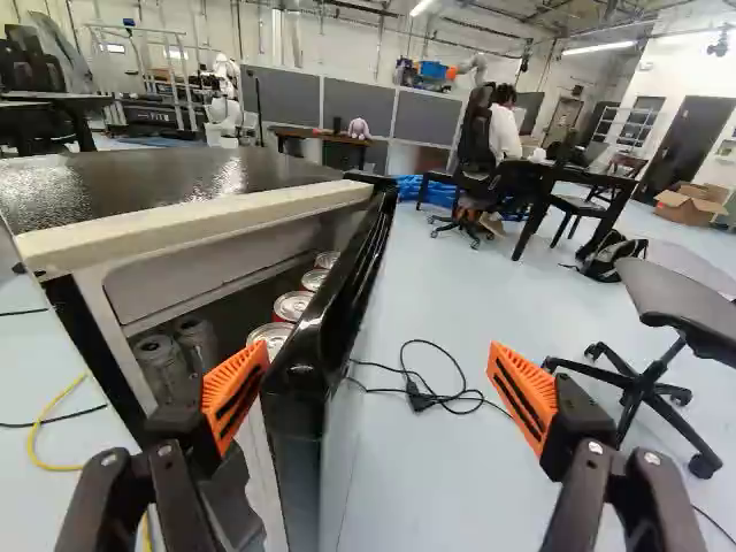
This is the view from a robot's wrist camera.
distance from camera to the fridge at (207,221)?
About 28cm
Which of the spot at pixel (635,376) and the spot at pixel (184,277) is at the front, depth-wise?
The spot at pixel (184,277)
Quick sanity check: the spot at pixel (538,78) more than 380cm out from the camera?
Yes
